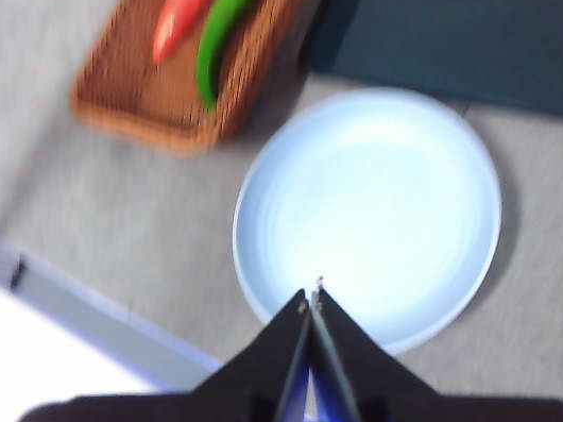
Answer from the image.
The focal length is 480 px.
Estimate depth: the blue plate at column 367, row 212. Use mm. about 362 millimeters
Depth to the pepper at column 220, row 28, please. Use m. about 0.457 meters
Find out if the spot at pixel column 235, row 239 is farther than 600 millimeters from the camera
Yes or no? no
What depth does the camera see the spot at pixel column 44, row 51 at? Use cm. about 63.2 centimeters
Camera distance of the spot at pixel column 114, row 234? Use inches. about 18.7 inches
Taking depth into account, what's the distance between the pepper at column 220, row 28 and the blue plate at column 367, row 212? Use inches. about 9.2 inches
